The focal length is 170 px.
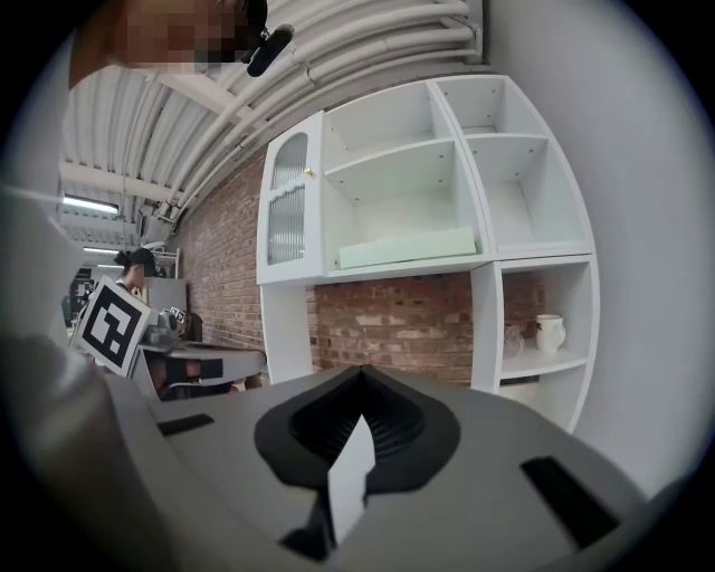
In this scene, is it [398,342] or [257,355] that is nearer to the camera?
[257,355]

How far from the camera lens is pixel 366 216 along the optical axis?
26.44 inches

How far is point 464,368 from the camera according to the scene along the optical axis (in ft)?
1.919

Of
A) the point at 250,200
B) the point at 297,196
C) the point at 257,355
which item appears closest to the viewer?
the point at 257,355

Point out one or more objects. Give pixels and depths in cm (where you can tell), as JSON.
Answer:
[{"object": "ribbed-glass door", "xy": [287, 206]}, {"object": "brick wall", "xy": [391, 325], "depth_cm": 70.2}, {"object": "mug", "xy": [549, 332]}]

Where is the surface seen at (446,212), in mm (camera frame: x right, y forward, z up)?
(313, 553, 263)

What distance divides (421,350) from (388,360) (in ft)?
0.509

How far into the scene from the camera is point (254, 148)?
1.171 metres

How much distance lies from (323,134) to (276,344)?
0.804 metres

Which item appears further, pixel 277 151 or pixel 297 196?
pixel 277 151

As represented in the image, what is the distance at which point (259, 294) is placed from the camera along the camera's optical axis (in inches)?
40.89

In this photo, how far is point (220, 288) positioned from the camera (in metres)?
1.281

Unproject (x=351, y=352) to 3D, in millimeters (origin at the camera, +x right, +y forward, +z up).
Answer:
(-44, 777, -324)

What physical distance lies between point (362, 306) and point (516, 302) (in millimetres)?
626

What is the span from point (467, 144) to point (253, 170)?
1.599 meters

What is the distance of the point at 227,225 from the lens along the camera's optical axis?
126.8cm

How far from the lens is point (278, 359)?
604mm

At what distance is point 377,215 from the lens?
0.656m
